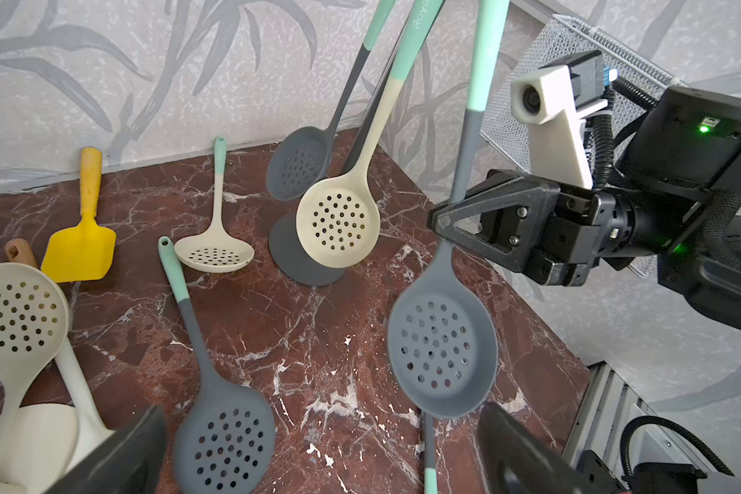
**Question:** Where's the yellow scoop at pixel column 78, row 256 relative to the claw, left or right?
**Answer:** Left

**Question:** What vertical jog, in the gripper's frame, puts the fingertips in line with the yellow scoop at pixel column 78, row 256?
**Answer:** Down by 9.2 centimeters

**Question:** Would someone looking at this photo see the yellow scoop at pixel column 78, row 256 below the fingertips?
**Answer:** No

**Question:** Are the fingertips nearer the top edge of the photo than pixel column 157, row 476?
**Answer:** Yes

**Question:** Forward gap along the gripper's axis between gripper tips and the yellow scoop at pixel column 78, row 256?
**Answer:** Approximately 26.4 centimeters

